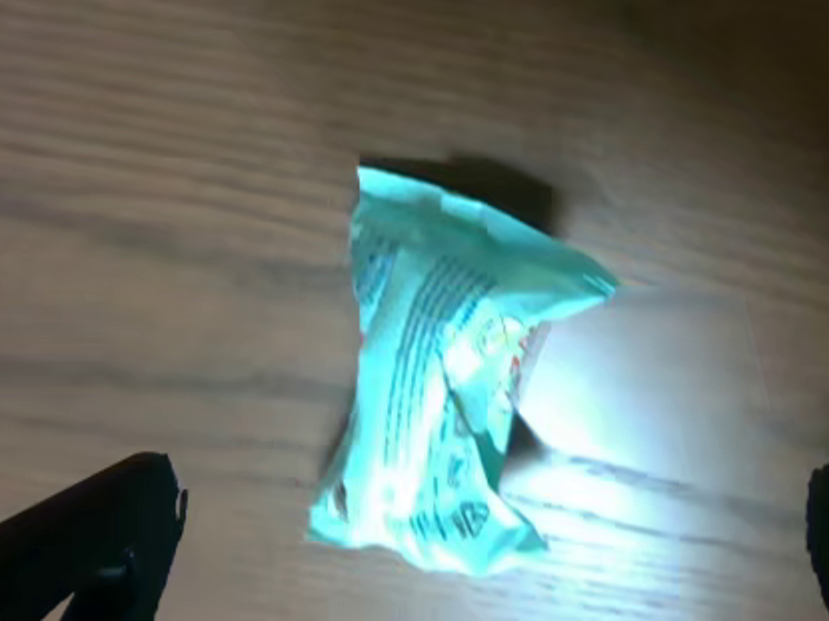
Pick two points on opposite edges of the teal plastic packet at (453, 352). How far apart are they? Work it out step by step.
True span ≈ 10.5 cm
Endpoints: (400, 554), (491, 209)
Apparent span = √((491 - 400)² + (554 - 209)²) = 357 px
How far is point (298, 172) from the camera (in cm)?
20.8
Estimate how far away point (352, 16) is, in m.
0.197
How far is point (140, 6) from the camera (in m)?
0.200
